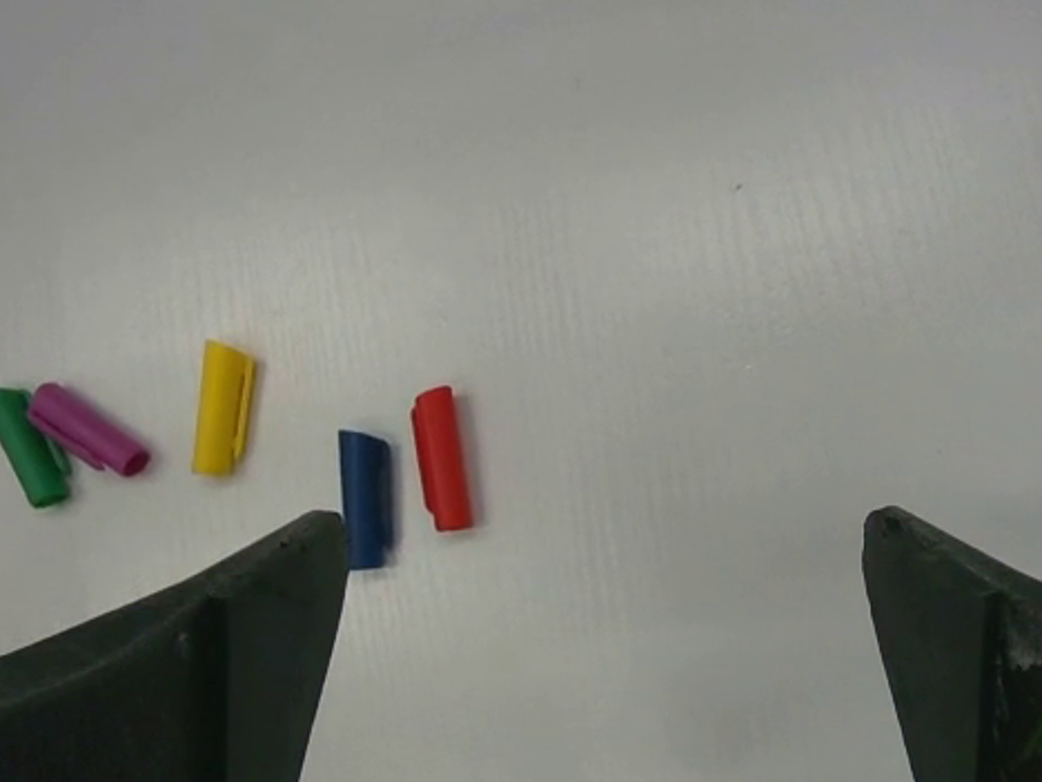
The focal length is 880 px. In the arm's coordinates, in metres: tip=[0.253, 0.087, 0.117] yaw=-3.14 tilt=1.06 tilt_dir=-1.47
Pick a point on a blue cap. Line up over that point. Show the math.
Blue cap: pixel (364, 455)
Going straight down, the gripper lands at: (667, 546)
Offset right in the picture ~ -0.088 m
Offset up in the picture ~ 0.027 m
Picture right, in the arm's axes = (cos(yaw), sin(yaw)) = (cos(-3.14), sin(-3.14)) = (-1.000, -0.002)
Picture up, in the arm's axes = (-sin(yaw), cos(yaw)) = (0.002, -1.000)
Move = offset right * picture right + offset up * picture up = -0.088 * (-1.000, -0.002) + 0.027 * (0.002, -1.000) = (0.088, -0.027) m
Target = tip + move = (0.253, 0.087) + (0.088, -0.027) = (0.341, 0.060) m
Distance to move = sqrt(0.088**2 + (-0.027)**2) = 0.092 m
Already lined up (within 0.02 m)? 0.092 >= 0.02, so no
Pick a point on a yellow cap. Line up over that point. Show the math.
Yellow cap: pixel (225, 395)
Going straight down, the gripper lands at: (667, 546)
Offset right in the picture ~ -0.134 m
Offset up in the picture ~ 0.046 m
Picture right, in the arm's axes = (cos(yaw), sin(yaw)) = (cos(-3.14), sin(-3.14)) = (-1.000, -0.002)
Picture up, in the arm's axes = (-sin(yaw), cos(yaw)) = (0.002, -1.000)
Move = offset right * picture right + offset up * picture up = -0.134 * (-1.000, -0.002) + 0.046 * (0.002, -1.000) = (0.134, -0.046) m
Target = tip + move = (0.253, 0.087) + (0.134, -0.046) = (0.387, 0.041) m
Distance to move = sqrt(0.134**2 + (-0.046)**2) = 0.142 m
Already lined up (within 0.02 m)? 0.142 >= 0.02, so no
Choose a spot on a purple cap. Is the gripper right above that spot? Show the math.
Purple cap: pixel (63, 413)
Going straight down, the gripper lands at: (667, 546)
Offset right in the picture ~ -0.189 m
Offset up in the picture ~ 0.042 m
Picture right, in the arm's axes = (cos(yaw), sin(yaw)) = (cos(-3.14), sin(-3.14)) = (-1.000, -0.002)
Picture up, in the arm's axes = (-sin(yaw), cos(yaw)) = (0.002, -1.000)
Move = offset right * picture right + offset up * picture up = -0.189 * (-1.000, -0.002) + 0.042 * (0.002, -1.000) = (0.189, -0.042) m
Target = tip + move = (0.253, 0.087) + (0.189, -0.042) = (0.442, 0.045) m
Distance to move = sqrt(0.189**2 + (-0.042)**2) = 0.194 m
Lined up (within 0.02 m)? 0.194 >= 0.02, so no
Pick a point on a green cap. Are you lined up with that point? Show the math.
Green cap: pixel (38, 462)
Going straight down, the gripper lands at: (667, 546)
Offset right in the picture ~ -0.198 m
Offset up in the picture ~ 0.027 m
Picture right, in the arm's axes = (cos(yaw), sin(yaw)) = (cos(-3.14), sin(-3.14)) = (-1.000, -0.002)
Picture up, in the arm's axes = (-sin(yaw), cos(yaw)) = (0.002, -1.000)
Move = offset right * picture right + offset up * picture up = -0.198 * (-1.000, -0.002) + 0.027 * (0.002, -1.000) = (0.198, -0.027) m
Target = tip + move = (0.253, 0.087) + (0.198, -0.027) = (0.451, 0.060) m
Distance to move = sqrt(0.198**2 + (-0.027)**2) = 0.200 m
Lined up (within 0.02 m)? 0.200 >= 0.02, so no
